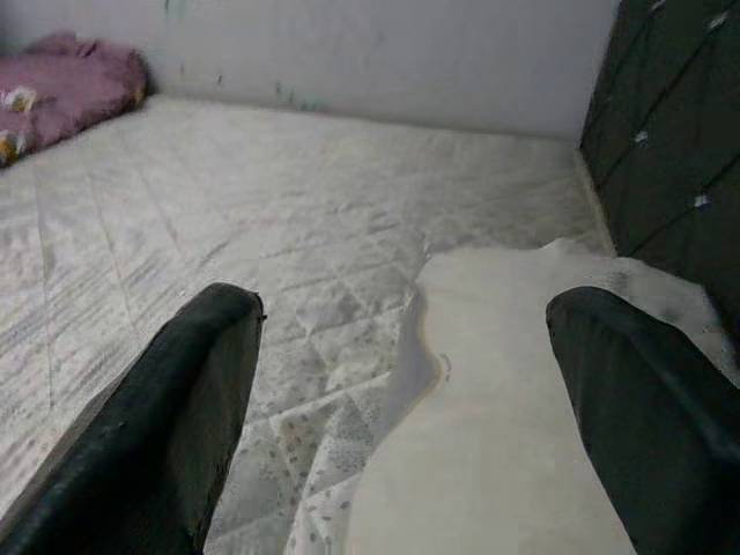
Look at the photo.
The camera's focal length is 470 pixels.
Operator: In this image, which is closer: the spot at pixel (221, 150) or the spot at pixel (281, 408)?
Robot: The spot at pixel (281, 408)
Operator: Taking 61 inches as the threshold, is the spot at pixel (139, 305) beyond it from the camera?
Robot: No
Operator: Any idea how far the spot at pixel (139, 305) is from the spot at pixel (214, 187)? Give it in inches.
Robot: 14.4 inches
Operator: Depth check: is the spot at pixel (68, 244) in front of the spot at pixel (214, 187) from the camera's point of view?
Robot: Yes
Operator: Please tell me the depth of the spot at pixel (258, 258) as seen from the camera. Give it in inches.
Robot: 29.3 inches
